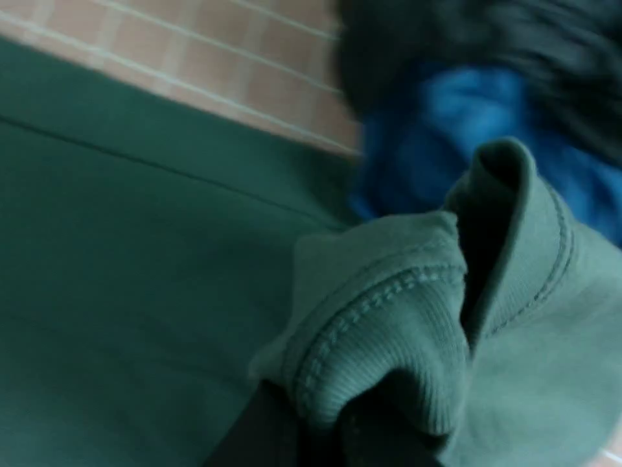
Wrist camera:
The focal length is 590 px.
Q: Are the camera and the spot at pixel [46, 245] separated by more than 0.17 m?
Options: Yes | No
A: Yes
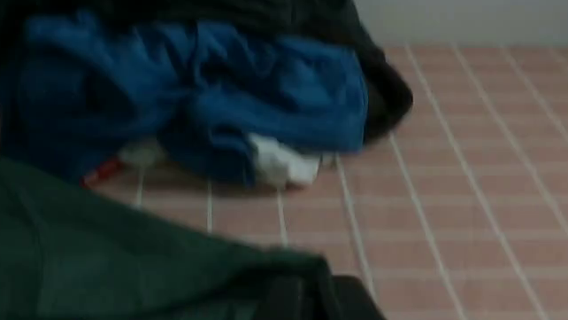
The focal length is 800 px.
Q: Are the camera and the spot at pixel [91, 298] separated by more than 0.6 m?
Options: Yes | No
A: No
